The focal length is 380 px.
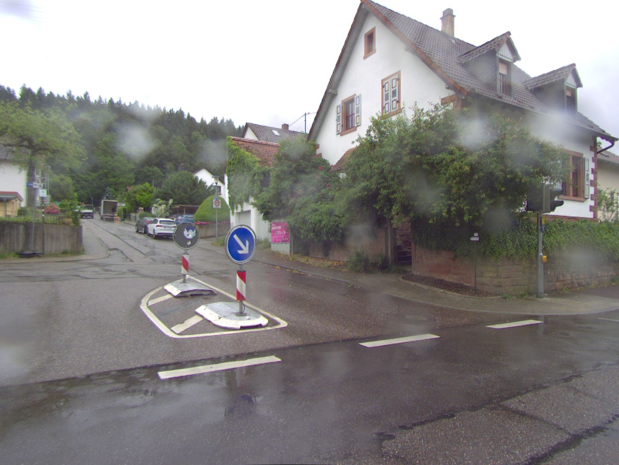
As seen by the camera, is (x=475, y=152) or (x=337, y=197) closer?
(x=475, y=152)

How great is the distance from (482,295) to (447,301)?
1.37m

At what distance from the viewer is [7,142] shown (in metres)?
19.1

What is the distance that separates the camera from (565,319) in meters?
12.8

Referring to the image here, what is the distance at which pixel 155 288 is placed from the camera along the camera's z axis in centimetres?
913

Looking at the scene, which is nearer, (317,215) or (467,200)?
(467,200)

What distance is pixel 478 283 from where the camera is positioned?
11126 millimetres

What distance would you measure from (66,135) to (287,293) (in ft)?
68.7

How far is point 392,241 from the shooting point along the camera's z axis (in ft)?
46.4

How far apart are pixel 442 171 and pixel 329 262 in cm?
631

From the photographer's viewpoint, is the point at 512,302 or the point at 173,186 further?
the point at 173,186

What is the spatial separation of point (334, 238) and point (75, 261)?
9.87 meters

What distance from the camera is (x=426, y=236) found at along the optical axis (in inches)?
485

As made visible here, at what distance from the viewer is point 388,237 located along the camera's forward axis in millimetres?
13965

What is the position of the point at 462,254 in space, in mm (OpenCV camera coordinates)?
(4534, 642, 11564)

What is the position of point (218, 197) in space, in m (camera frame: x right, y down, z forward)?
(-6.26, -2.34, 25.89)

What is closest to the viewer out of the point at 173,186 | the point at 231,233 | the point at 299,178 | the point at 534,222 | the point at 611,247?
the point at 231,233

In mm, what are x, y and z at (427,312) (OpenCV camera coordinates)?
(3712, 2405, 12140)

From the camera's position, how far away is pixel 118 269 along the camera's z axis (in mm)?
11841

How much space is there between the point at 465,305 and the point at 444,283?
83.8 inches

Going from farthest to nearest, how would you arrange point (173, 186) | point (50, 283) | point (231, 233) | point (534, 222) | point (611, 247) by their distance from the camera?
point (173, 186) → point (611, 247) → point (534, 222) → point (50, 283) → point (231, 233)

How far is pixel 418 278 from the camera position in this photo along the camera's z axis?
39.1ft

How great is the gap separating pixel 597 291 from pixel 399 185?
22.3 ft
